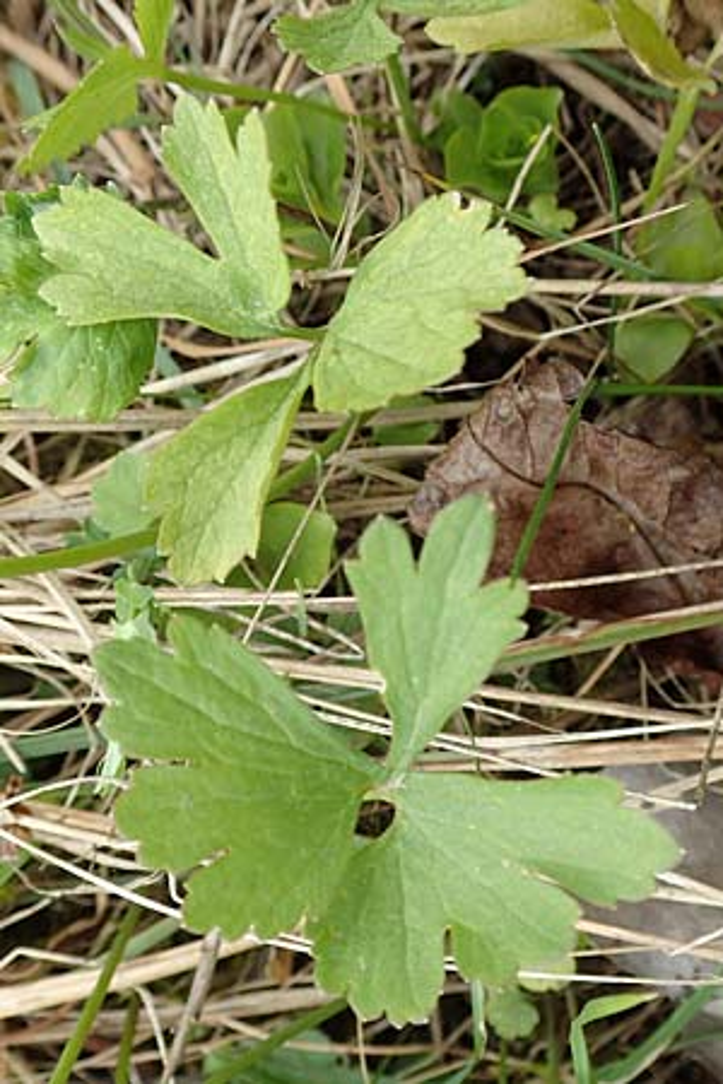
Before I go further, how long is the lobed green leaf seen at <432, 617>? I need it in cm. roughly 2.4 centimeters
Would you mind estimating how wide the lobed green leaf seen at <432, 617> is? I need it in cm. roughly 1.5 centimeters
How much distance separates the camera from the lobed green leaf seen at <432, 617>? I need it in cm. roughly 21.1 centimeters
